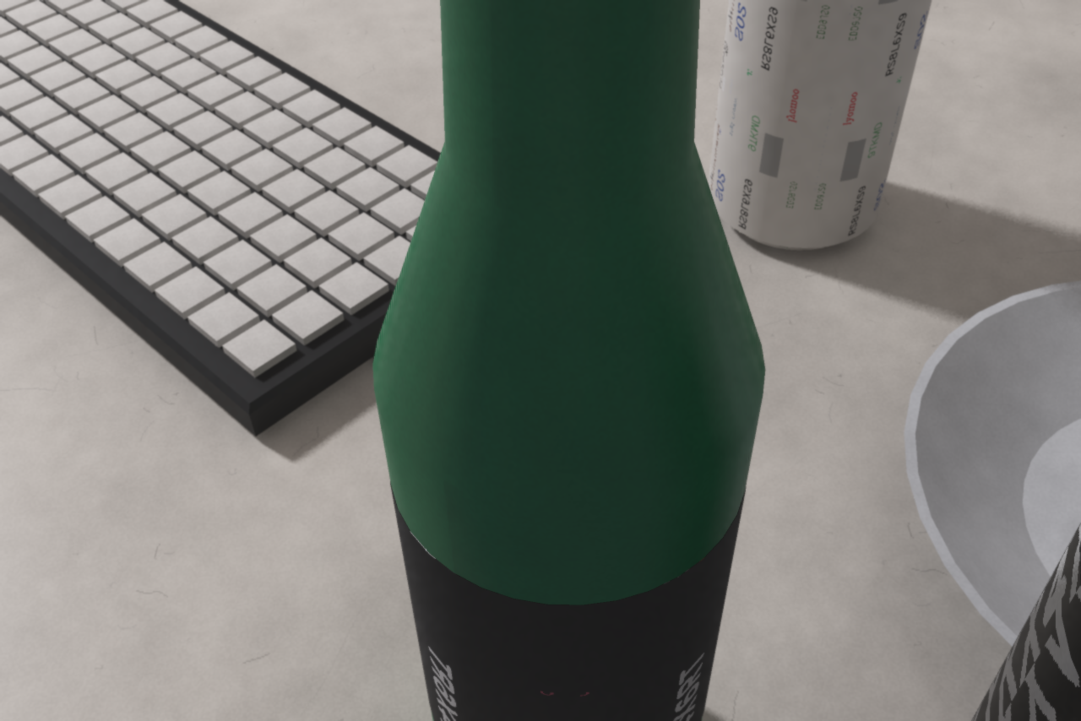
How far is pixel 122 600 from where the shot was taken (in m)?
0.303

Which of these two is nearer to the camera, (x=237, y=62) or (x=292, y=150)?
(x=292, y=150)

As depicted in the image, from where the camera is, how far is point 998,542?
11.84 inches

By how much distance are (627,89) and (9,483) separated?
276mm

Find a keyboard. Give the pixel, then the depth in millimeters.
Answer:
(206, 193), 402 millimeters

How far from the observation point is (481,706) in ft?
0.654

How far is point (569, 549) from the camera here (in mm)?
157

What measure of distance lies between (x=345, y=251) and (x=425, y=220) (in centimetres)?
24.0

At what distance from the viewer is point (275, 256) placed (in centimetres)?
37.9

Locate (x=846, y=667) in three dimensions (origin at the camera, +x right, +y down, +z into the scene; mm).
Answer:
(78, 79, 286)

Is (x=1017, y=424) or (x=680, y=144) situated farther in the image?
(x=1017, y=424)

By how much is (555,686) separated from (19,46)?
41.3 cm

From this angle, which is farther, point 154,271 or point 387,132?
point 387,132

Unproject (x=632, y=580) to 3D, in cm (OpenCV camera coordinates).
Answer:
(1.4, 3.3, 16.6)

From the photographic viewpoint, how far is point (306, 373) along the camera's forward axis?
0.345 metres

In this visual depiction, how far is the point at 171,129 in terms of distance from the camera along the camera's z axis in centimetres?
43.6

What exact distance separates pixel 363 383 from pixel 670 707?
183mm

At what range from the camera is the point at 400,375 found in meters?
0.158
